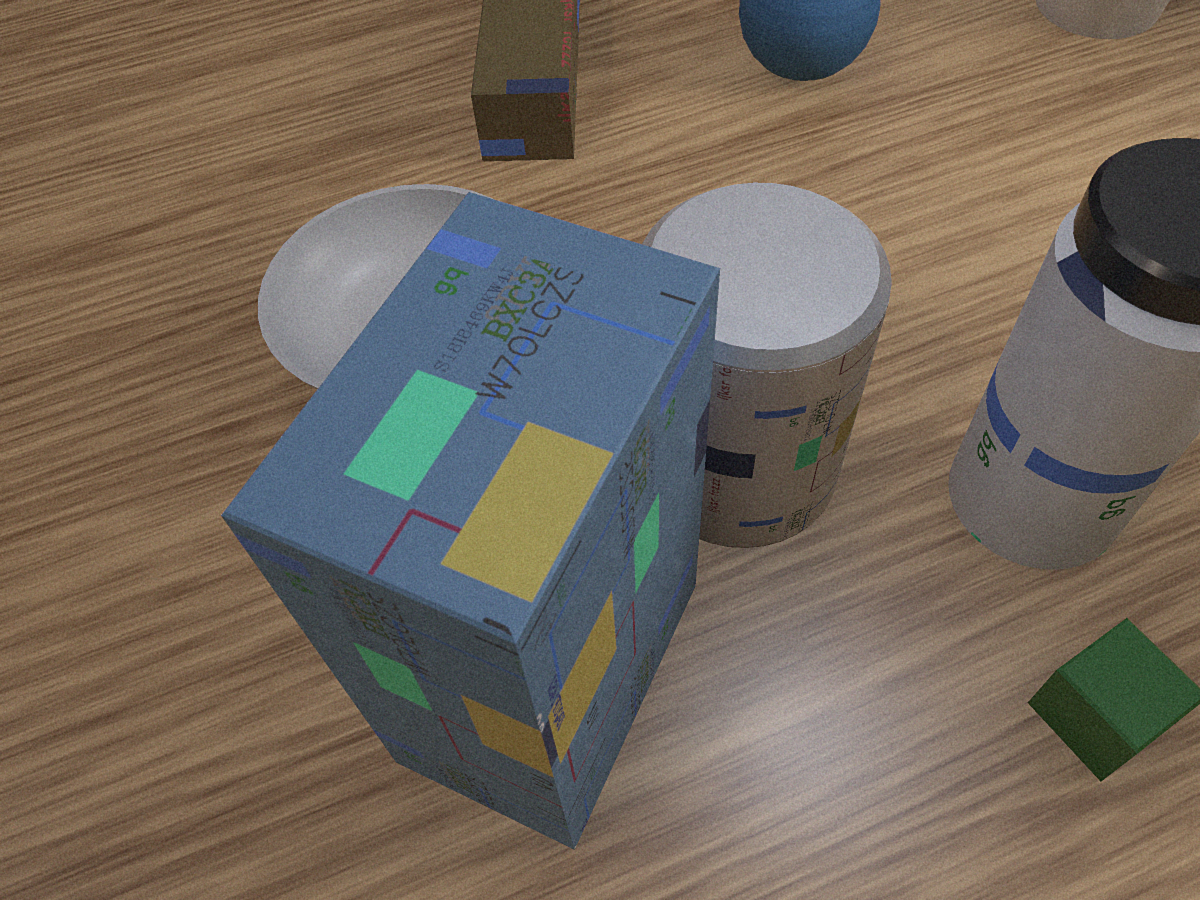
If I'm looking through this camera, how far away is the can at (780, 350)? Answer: 0.275 metres
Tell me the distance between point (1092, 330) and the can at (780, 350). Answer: 0.080 metres
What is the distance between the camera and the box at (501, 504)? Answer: 0.192 metres
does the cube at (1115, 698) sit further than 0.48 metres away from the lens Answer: No
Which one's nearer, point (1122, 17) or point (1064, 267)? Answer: Point (1064, 267)
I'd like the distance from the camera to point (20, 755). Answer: 0.334 metres
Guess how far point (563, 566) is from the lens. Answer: 0.189 metres
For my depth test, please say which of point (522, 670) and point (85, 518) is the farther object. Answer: Point (85, 518)
